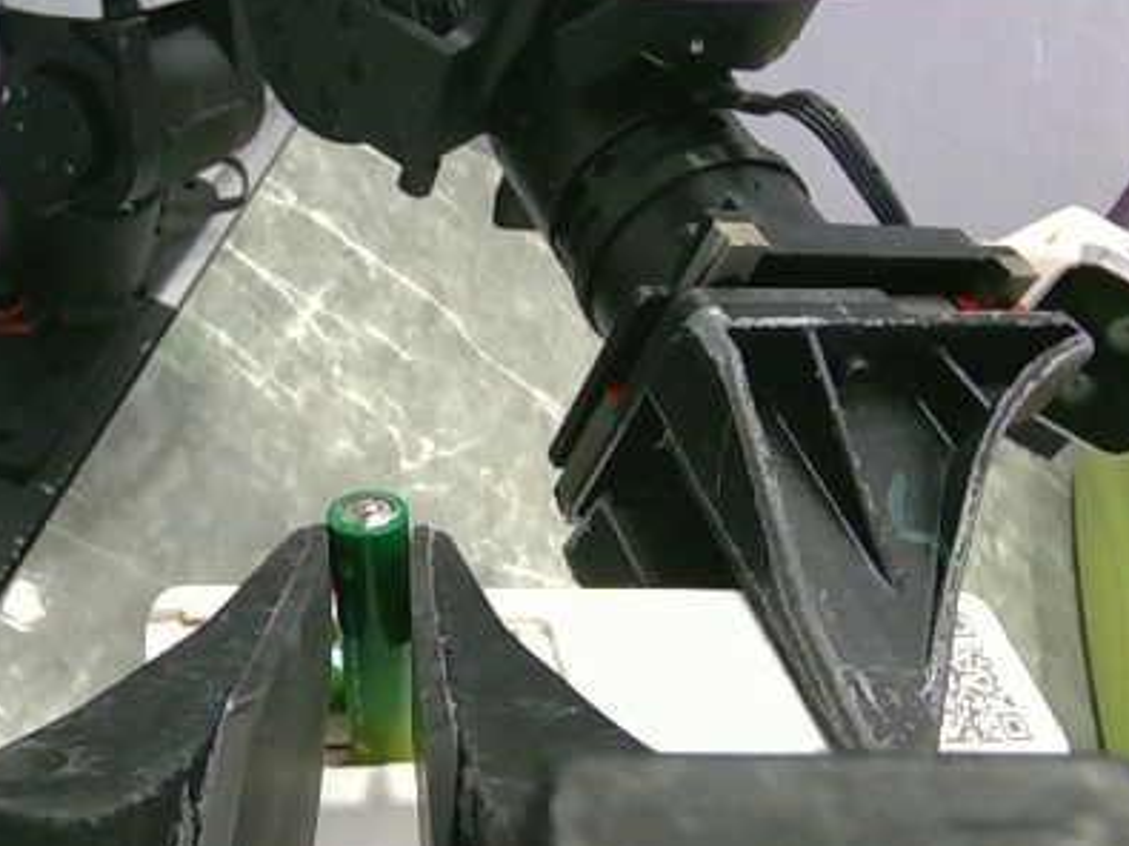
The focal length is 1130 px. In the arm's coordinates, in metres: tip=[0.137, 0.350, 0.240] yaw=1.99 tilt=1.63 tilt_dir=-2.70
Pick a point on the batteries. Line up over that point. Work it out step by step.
Batteries: at (375, 558)
Where the gripper would land: (369, 561)
Error right in the picture ≈ -0.001 m
Error up in the picture ≈ -0.005 m
Picture right, in the arm's axes = (cos(yaw), sin(yaw)) = (cos(1.99), sin(1.99)) = (-0.407, 0.913)
Picture up, in the arm's axes = (-sin(yaw), cos(yaw)) = (-0.913, -0.407)
Move = error right × picture right + error up × picture up = -0.001 × (-0.407, 0.913) + (-0.005) × (-0.913, -0.407) = (0.005, 0.001) m
Target = tip + move = (0.137, 0.350) + (0.005, 0.001) = (0.142, 0.351) m
Distance to move = √(0.005² + 0.001²) = 0.005 m
Lined up already (within 0.02 m)? 0.005 < 0.02, so yes
